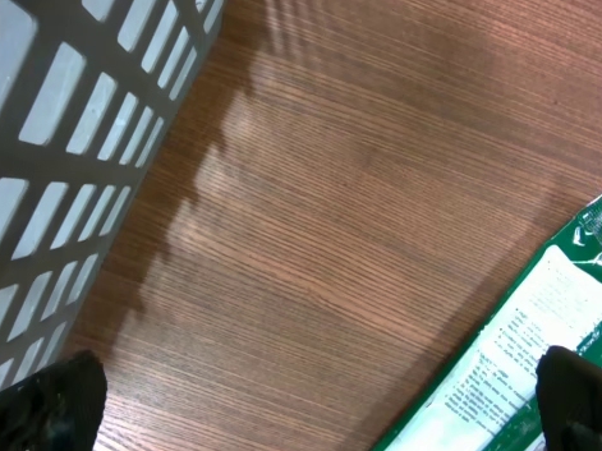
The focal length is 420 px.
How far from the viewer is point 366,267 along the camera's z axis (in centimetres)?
25.1

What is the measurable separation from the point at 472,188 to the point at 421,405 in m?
0.136

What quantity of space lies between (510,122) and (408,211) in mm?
85

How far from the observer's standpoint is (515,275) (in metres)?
0.250

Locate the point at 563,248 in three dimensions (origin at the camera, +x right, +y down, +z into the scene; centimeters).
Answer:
(16.1, 1.4, 24.5)

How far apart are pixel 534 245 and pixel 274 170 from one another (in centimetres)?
16.8

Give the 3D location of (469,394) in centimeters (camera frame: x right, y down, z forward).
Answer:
(10.0, 10.0, 23.9)

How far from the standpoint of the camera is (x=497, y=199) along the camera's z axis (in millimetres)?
250

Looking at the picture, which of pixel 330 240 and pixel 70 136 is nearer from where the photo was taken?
pixel 70 136

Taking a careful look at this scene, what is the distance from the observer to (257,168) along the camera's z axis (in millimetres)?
252

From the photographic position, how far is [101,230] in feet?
0.664

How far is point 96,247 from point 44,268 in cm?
5.1

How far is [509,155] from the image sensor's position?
0.249 meters

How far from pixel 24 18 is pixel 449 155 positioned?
0.721 ft

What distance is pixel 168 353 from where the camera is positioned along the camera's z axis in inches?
9.98

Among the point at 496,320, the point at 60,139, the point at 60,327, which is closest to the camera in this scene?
the point at 60,139

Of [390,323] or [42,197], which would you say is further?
[390,323]

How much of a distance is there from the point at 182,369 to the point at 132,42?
189 mm

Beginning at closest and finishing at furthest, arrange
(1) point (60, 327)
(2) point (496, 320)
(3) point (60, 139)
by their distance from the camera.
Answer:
(3) point (60, 139) < (1) point (60, 327) < (2) point (496, 320)

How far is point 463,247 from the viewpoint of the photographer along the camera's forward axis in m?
0.250

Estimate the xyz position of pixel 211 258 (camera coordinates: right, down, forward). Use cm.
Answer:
(-5.3, 2.0, 25.3)

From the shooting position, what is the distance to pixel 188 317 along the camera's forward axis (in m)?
0.253

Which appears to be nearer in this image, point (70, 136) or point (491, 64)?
point (70, 136)
